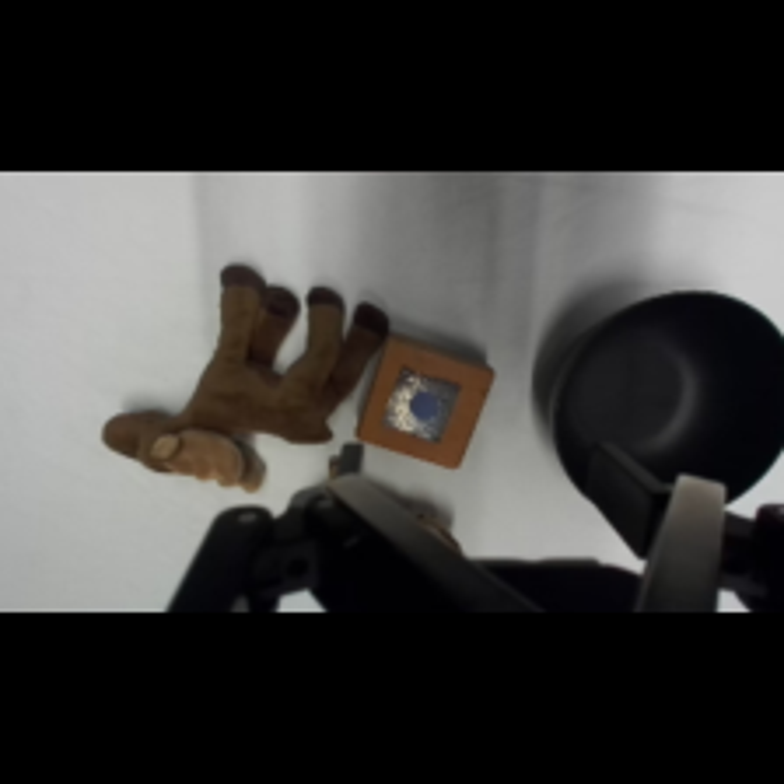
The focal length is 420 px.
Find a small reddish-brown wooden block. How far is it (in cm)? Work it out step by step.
Location: (470, 383)
Opposite edges: (376, 386), (479, 421)
Span in the image = sqrt((479 - 376)**2 + (421 - 386)**2) = 109 px
True span ~ 8.9 cm
Depth = focal length * true span / span in the image = 420 * 8.9 / 109 = 34.3 cm
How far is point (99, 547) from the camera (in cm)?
41.3
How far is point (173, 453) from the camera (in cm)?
32.0
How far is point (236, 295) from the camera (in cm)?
33.3
